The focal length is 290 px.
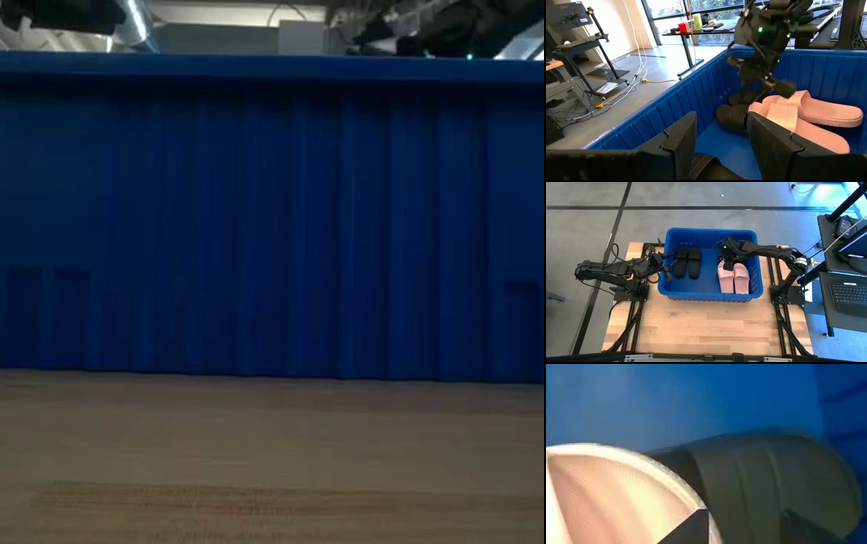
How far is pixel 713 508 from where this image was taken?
5.80 inches

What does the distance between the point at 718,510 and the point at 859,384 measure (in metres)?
0.122

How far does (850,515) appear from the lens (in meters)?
0.186

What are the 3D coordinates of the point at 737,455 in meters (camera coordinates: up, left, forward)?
(-0.001, -0.017, 0.160)

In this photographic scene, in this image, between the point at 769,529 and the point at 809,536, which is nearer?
the point at 809,536

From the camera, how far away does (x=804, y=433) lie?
218 millimetres

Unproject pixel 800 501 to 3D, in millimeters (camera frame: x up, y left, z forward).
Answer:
(-28, -55, 168)

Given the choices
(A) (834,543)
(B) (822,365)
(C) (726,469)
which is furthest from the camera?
(B) (822,365)

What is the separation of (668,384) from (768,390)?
0.072m

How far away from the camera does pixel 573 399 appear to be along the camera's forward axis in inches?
7.14

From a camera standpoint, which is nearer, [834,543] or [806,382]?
[834,543]

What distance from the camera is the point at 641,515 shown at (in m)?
0.134

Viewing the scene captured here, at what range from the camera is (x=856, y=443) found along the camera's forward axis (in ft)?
0.627

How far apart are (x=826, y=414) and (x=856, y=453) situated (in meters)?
0.039

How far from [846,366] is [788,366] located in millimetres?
40

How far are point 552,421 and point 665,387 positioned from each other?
2.87 inches

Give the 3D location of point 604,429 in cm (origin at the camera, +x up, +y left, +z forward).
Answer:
(1.5, 6.4, 18.5)

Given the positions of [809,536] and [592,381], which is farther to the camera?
[592,381]

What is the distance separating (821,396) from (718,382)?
0.257ft

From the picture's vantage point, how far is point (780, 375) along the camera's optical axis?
8.61 inches

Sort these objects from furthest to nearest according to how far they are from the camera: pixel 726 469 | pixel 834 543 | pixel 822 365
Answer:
pixel 822 365 > pixel 726 469 > pixel 834 543

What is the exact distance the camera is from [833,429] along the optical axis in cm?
20.9

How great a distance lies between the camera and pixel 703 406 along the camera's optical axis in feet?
0.666
